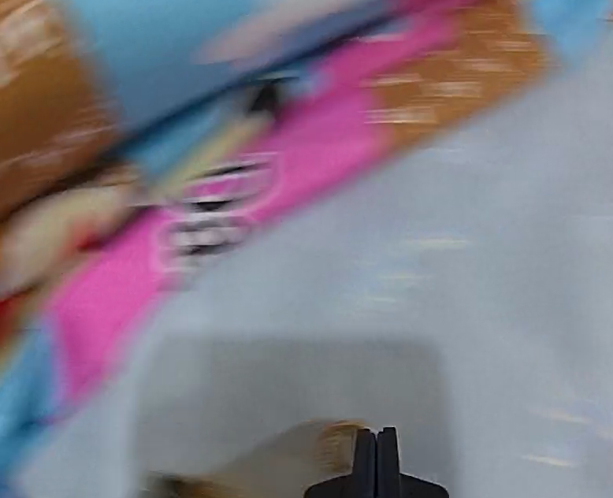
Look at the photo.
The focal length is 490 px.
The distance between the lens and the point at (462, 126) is 21.8 cm.
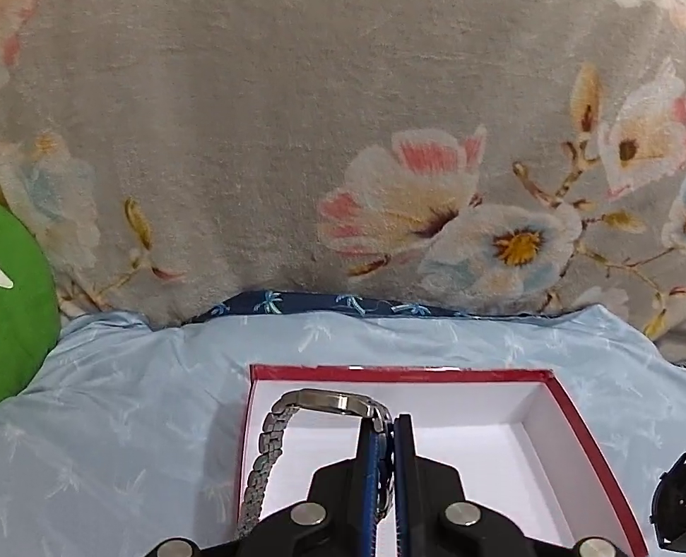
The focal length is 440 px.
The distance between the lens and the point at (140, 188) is 44.5 cm.
